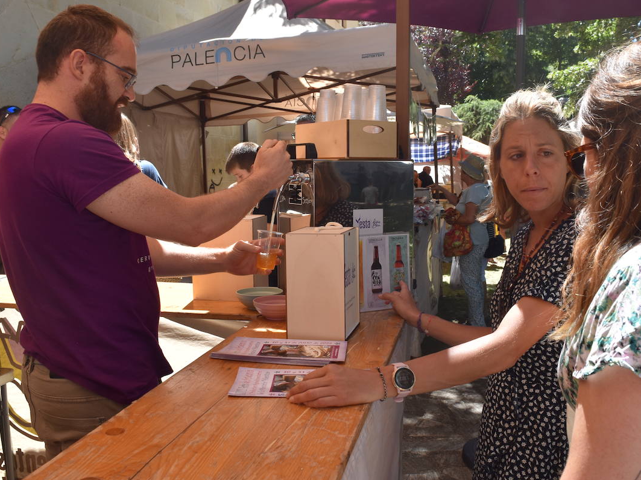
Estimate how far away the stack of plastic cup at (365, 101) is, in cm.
258.4
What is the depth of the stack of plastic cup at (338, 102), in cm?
265.4
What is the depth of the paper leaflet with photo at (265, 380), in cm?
154.5
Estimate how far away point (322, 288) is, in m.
1.862
